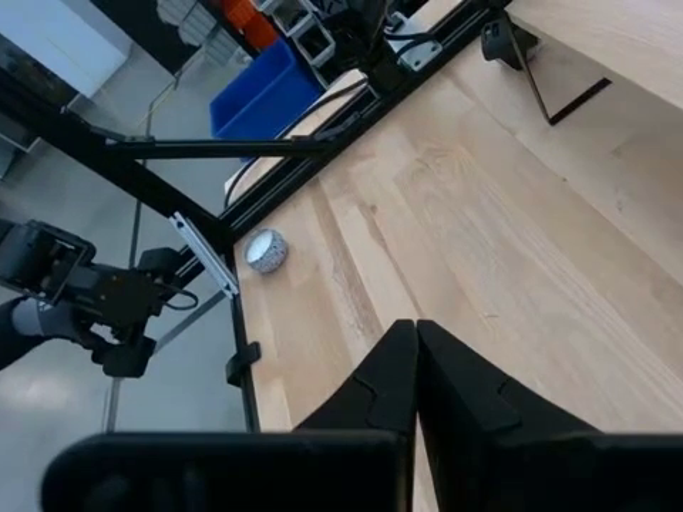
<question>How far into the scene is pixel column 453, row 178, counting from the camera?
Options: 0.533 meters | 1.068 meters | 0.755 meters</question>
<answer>0.533 meters</answer>
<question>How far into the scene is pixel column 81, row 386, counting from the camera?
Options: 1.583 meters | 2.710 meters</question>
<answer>2.710 meters</answer>
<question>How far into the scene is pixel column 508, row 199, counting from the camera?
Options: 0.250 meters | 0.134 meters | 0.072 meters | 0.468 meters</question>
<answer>0.468 meters</answer>
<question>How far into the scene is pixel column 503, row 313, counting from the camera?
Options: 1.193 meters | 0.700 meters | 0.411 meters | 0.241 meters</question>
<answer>0.411 meters</answer>
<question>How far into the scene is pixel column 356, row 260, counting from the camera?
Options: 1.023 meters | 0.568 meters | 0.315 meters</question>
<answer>0.568 meters</answer>
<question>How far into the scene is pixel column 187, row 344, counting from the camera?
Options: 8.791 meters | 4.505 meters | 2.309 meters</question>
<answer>2.309 meters</answer>
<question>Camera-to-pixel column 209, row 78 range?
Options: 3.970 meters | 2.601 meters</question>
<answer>3.970 meters</answer>
